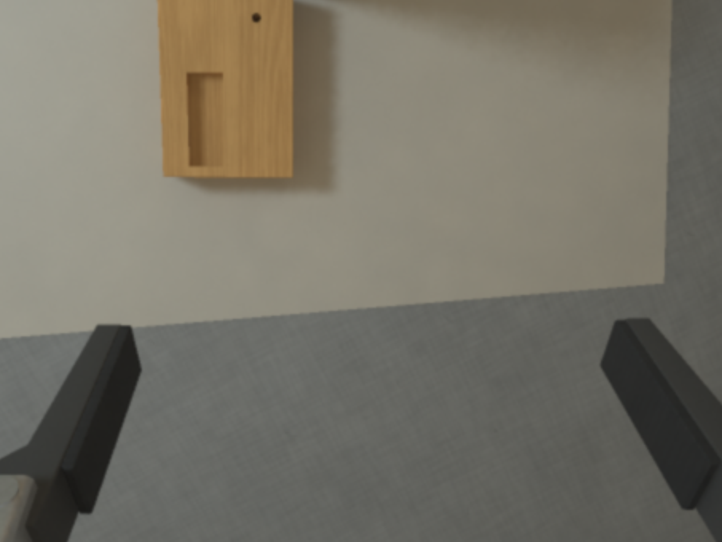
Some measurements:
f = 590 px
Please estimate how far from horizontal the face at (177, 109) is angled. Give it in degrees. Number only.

0

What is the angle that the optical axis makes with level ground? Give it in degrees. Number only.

76

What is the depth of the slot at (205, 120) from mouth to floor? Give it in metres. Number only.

0.007

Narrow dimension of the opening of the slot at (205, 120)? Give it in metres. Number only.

0.018

